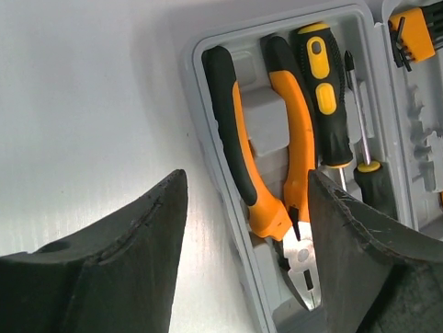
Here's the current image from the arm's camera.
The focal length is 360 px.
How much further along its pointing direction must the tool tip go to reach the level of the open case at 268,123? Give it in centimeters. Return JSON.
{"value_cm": 4.6}

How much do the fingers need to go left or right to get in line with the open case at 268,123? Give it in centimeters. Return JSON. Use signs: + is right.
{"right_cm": 1.1}

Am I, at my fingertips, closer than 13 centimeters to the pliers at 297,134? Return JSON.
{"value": true}

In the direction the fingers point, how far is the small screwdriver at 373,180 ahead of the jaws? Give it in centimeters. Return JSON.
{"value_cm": 4.3}

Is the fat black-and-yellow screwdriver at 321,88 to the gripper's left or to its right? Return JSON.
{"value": "right"}

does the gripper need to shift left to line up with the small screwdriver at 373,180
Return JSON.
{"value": false}

